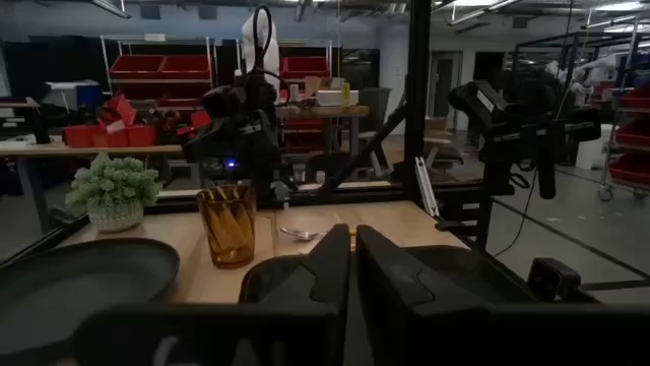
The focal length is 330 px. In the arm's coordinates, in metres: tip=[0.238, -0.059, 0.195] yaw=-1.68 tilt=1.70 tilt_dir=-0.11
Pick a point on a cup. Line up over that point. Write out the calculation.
Cup: at (226, 201)
Spot straight below the gripper: below the image
Offset right in the image ≈ -0.161 m
Offset up in the image ≈ 0.373 m
Image right, in the arm's axes = (cos(yaw), sin(yaw)) = (cos(-1.68), sin(-1.68)) = (-0.109, -0.994)
Image up, in the arm's axes = (-sin(yaw), cos(yaw)) = (0.994, -0.109)
Move = offset right × image right + offset up × image up = -0.161 × (-0.109, -0.994) + 0.373 × (0.994, -0.109) = (0.388, 0.119) m
Goal = tip + move = (0.238, -0.059) + (0.388, 0.119) = (0.626, 0.060) m
Distance to move = √(0.388² + 0.119²) = 0.406 m
Lined up before the move (within 0.02 m)? 0.406 ≥ 0.02, so no
